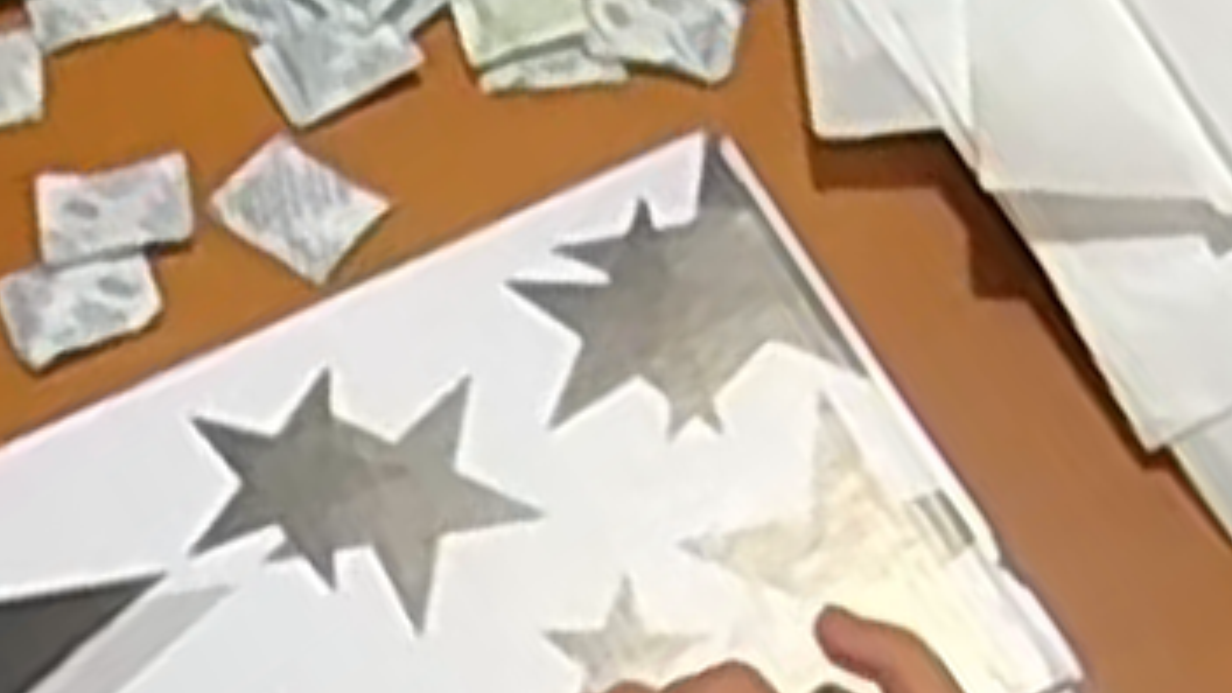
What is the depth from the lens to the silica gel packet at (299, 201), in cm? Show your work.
Edges: (233, 171), (354, 249)
True size parallel to the image plane ≈ 3.8 cm
Size in pixels = √((354 − 233)² + (249 − 171)²) = 144 px
Focal length ≈ 2530 px
Depth = focal length × true size ÷ size in pixels = 2530 × 3.8 ÷ 144 = 66.8 cm
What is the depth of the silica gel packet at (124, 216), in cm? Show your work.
Edges: (35, 223), (192, 197)
True size parallel to the image plane ≈ 4.2 cm
Size in pixels = √((192 − 35)² + (223 − 197)²) = 159 px
Depth = focal length × true size ÷ size in pixels = 2530 × 4.2 ÷ 159 = 66.8 cm
